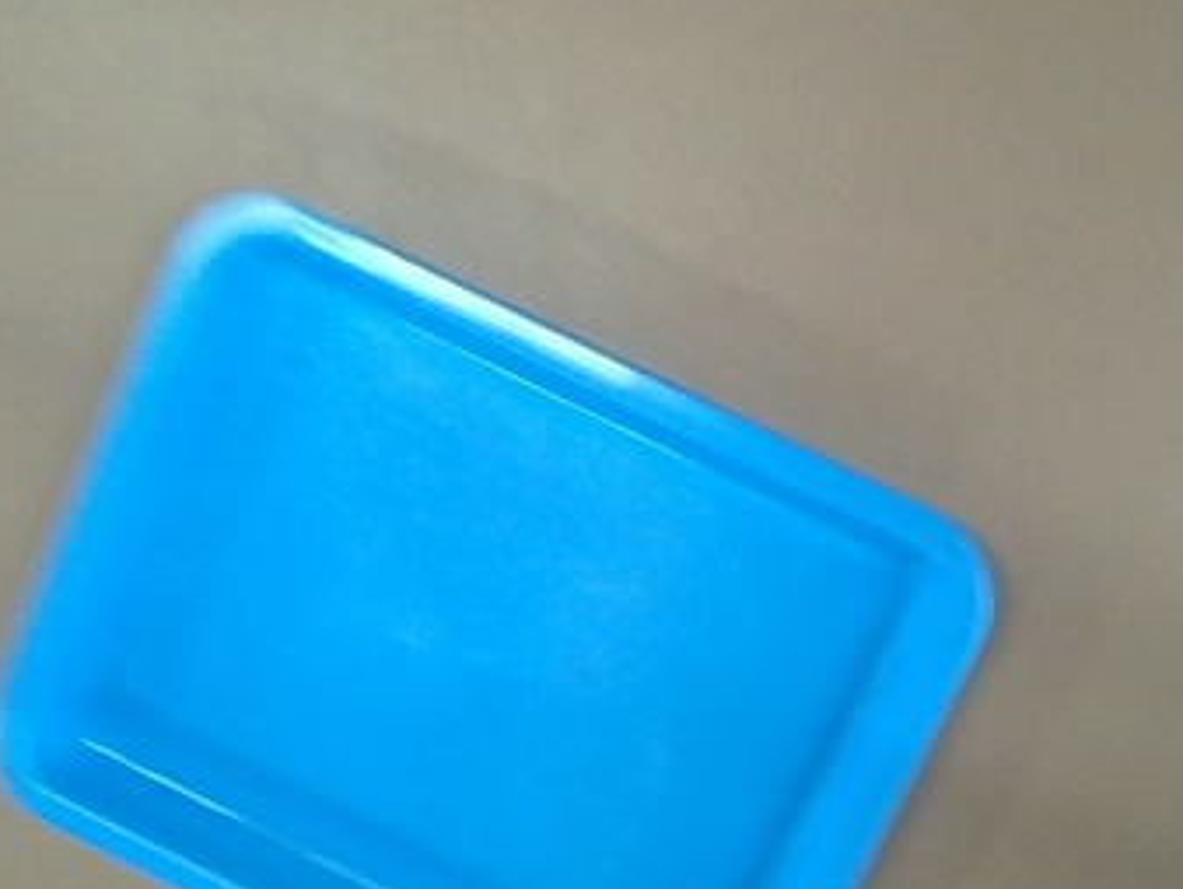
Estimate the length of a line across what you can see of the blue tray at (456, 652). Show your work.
Actual span ≈ 33.5 cm
Edge pixels: (82, 467), (870, 856)
Span in the image = √((870 − 82)² + (856 − 467)²) = 879 px
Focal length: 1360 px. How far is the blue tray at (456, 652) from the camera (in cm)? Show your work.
Depth = focal length × actual span / span in the image = 1360 × 33.5 / 879 = 51.8 cm
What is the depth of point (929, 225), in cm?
51.2
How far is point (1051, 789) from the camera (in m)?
0.531
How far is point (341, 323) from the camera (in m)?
0.531
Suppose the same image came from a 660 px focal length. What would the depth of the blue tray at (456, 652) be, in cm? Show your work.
Depth = focal length × actual span / span in the image = 660 × 33.5 / 879 = 25.2 cm
